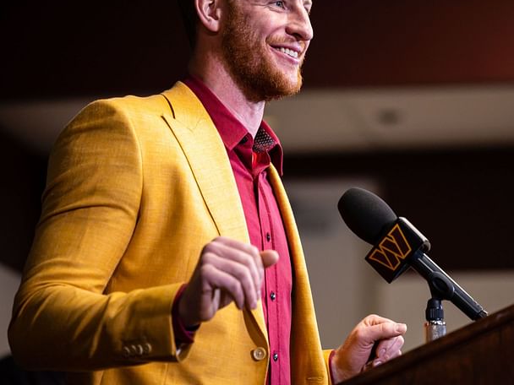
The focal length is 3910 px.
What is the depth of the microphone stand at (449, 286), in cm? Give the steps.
Edges: (413, 259), (477, 319)
Real size across the line of sight ≈ 10.3 cm
Apparent size = √((477 − 413)² + (319 − 259)²) = 88 px
Depth = focal length × real size ÷ apparent size = 3910 × 10.3 ÷ 88 = 457.6 cm
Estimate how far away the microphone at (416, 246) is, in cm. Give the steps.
Edges: (344, 191), (474, 320)
Real size across the line of sight ≈ 21.5 cm
Apparent size = √((474 − 344)² + (320 − 191)²) = 183 px
Depth = focal length × real size ÷ apparent size = 3910 × 21.5 ÷ 183 = 459.4 cm
